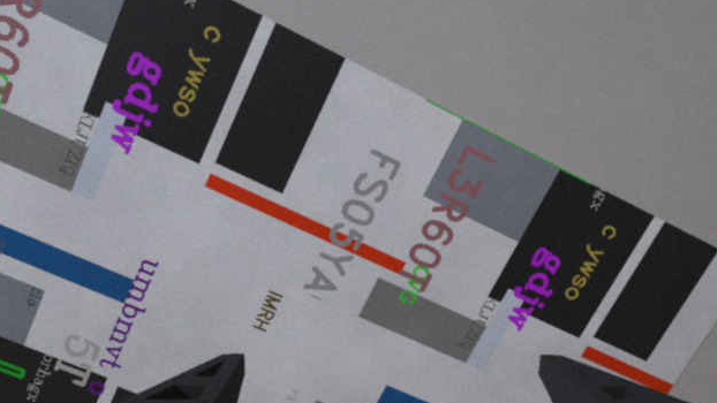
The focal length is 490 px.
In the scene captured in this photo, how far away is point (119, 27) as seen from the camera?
0.129 meters

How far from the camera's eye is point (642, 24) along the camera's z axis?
13.5 centimetres

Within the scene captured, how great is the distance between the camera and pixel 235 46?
0.131m

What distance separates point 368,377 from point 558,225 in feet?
0.245

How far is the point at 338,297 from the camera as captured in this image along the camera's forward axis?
14.7 cm

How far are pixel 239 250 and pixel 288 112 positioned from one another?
43mm

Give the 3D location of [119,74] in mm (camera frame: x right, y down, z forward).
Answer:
(-64, -34, 131)

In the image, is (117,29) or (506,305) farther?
(506,305)

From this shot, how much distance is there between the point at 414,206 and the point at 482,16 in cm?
5.5

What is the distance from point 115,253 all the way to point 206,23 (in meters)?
0.070

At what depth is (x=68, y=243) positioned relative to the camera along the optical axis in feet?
0.459

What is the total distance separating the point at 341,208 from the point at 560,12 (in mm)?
81

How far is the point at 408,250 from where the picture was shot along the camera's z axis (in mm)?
145

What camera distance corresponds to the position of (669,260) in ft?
0.492

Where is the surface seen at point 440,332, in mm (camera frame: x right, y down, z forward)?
(26, 41, 151)

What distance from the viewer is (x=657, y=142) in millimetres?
142

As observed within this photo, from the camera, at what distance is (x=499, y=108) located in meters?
0.138

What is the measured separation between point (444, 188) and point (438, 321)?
4.2cm

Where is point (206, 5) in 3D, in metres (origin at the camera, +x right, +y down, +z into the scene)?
(-0.040, -0.052, 0.129)
